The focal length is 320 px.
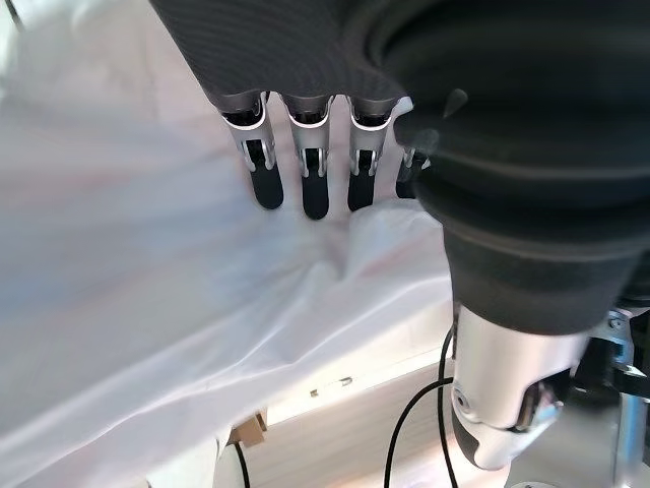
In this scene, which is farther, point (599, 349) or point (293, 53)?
point (599, 349)

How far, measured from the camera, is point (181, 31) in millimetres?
69

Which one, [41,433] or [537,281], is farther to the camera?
[41,433]

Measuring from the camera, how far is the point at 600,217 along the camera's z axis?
5.4 centimetres

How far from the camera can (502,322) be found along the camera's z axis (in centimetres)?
7.8

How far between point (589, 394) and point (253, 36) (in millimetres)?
234

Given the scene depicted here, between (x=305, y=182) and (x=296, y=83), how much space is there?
8.8 cm

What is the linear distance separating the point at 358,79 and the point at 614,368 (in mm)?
202

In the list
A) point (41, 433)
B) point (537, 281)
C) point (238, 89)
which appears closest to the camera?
point (537, 281)

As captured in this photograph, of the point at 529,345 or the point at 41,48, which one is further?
the point at 41,48

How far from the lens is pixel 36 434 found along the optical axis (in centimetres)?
16.4

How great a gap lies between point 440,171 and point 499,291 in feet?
0.100

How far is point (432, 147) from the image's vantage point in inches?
2.50

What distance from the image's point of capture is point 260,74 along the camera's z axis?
7.9 centimetres

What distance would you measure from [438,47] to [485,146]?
18 millimetres

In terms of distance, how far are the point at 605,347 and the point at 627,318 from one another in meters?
0.020

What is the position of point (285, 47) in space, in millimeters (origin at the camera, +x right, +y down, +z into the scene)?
(-10, -46, 69)

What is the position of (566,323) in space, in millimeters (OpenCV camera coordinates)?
(53, 14, 72)

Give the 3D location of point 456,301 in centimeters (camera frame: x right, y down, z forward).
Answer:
(3.5, 1.1, 8.9)

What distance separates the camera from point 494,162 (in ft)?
0.179

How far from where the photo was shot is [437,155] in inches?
2.48

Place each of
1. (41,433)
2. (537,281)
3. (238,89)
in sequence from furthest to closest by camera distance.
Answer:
(41,433), (238,89), (537,281)

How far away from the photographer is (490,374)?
0.091m
